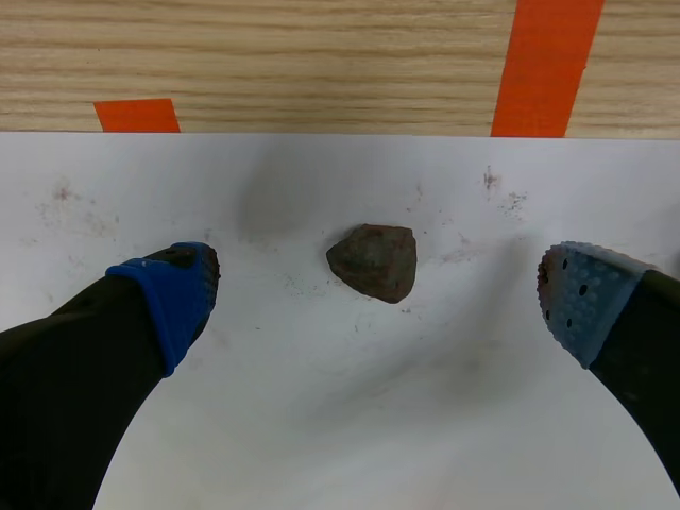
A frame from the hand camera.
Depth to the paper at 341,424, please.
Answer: 17.0 centimetres
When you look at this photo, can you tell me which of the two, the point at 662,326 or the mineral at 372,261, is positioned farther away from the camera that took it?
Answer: The mineral at 372,261
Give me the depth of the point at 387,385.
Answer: 15.9 centimetres
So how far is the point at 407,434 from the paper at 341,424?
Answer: 2.8 centimetres
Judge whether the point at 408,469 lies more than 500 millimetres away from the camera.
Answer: No
